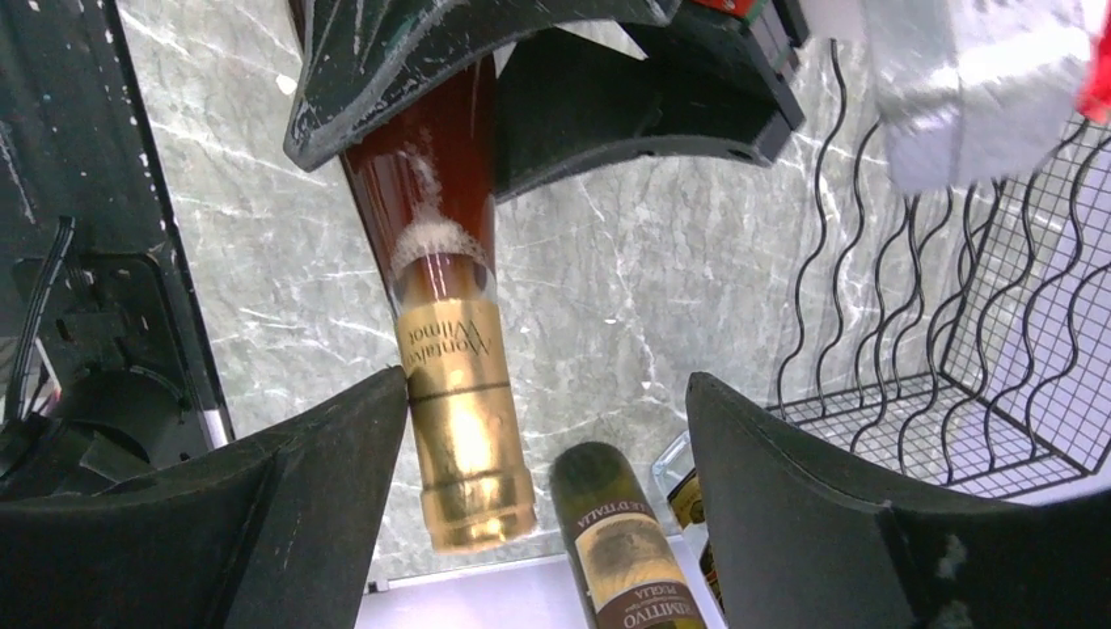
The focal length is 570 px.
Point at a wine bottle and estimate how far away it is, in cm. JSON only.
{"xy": [634, 592], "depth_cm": 36.7}
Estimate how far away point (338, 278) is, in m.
0.373
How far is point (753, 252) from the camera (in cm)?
44.0
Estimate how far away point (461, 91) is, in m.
0.164
